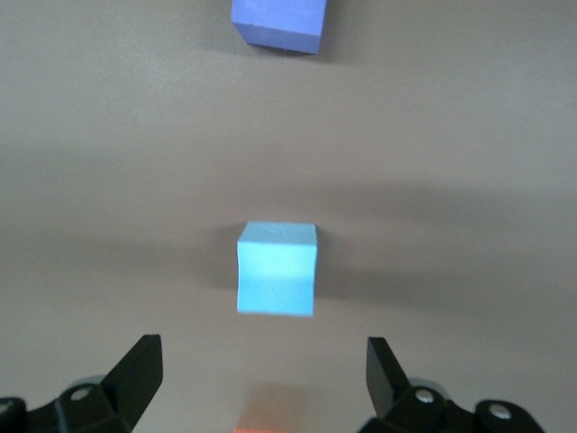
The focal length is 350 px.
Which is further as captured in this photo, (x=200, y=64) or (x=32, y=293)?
(x=32, y=293)

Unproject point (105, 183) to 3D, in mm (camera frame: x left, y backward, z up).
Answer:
(169, -317, 31)

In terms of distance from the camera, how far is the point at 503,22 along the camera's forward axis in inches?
10.88

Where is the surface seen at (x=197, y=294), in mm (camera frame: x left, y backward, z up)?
(92, -344, -76)

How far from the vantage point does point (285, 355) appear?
359 millimetres

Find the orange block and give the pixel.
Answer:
(268, 429)

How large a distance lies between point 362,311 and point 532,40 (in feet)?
0.90

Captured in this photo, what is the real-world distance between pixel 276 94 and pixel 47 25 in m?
0.20

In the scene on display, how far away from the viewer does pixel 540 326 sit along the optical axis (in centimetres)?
34.4

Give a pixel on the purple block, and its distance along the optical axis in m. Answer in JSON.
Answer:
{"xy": [278, 23], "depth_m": 0.228}

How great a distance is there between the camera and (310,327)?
1.150 feet

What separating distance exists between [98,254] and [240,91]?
8.11 inches

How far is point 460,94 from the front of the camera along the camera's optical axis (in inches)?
11.45

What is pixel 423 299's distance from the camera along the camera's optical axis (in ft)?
1.11

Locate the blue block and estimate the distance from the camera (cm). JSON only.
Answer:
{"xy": [277, 267], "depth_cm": 27.1}

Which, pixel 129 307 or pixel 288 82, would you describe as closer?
pixel 288 82

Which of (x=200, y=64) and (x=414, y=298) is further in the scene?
(x=414, y=298)

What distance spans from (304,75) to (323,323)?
0.23 m

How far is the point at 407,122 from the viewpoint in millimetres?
298

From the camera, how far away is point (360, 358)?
1.174ft
